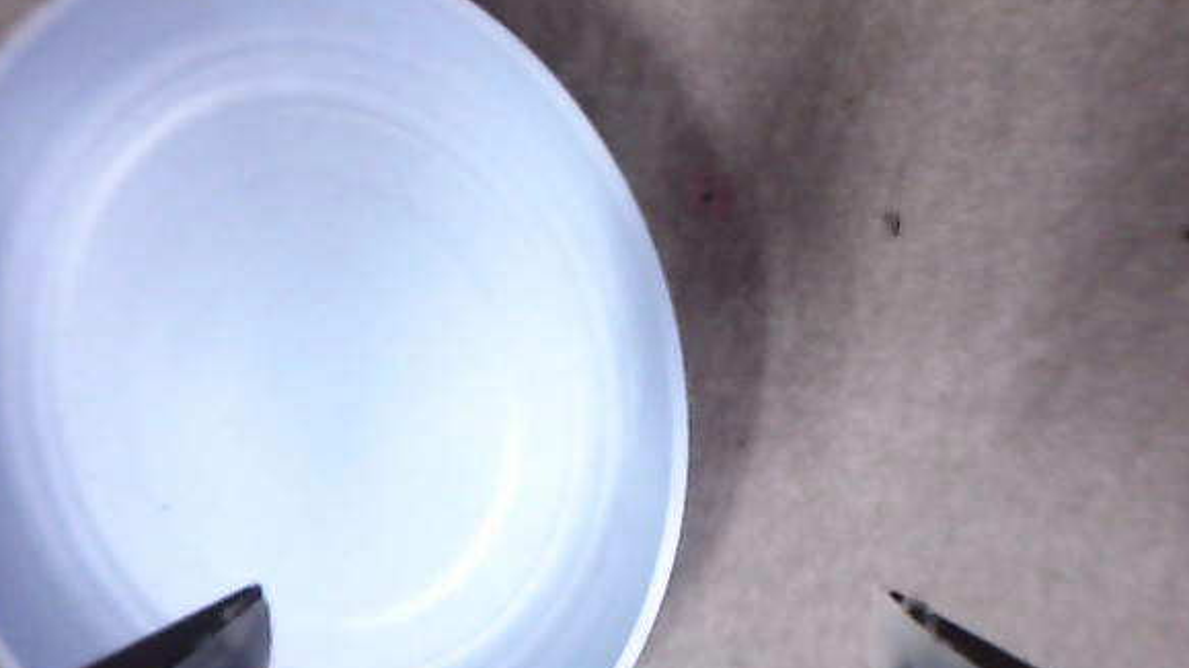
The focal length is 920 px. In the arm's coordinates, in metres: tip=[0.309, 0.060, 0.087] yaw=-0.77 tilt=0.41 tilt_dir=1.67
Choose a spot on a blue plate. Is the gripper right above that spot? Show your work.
Blue plate: pixel (307, 375)
Going straight down, the gripper lands at: (682, 526)
Offset right in the image: about -0.096 m
Offset up in the image: about 0.029 m
Image right, in the arm's axes = (cos(yaw), sin(yaw)) = (cos(-0.77), sin(-0.77)) = (0.718, -0.696)
Image up, in the arm's axes = (-sin(yaw), cos(yaw)) = (0.696, 0.718)
Move = offset right * image right + offset up * image up = -0.096 * (0.718, -0.696) + 0.029 * (0.696, 0.718) = (-0.049, 0.088) m
Target = tip + move = (0.309, 0.060) + (-0.049, 0.088) = (0.260, 0.148) m
Distance to move = sqrt((-0.049)^2 + 0.088^2) = 0.101 m
Lined up (within 0.02 m)? 0.101 >= 0.02, so no
